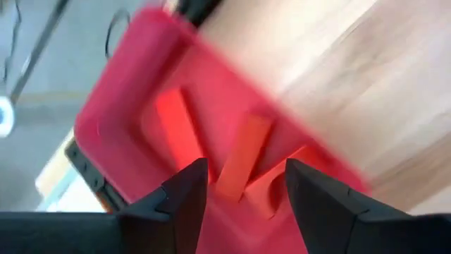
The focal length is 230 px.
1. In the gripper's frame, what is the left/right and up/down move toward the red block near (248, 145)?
Shift 0.007 m right and 0.024 m down.
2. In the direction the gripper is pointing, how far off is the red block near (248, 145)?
0.080 m or so.
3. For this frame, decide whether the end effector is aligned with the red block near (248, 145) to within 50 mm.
Yes
